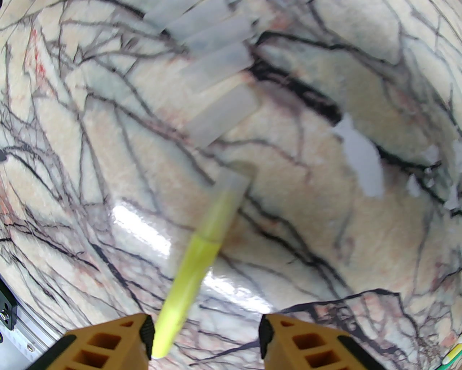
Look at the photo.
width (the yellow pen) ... 15mm
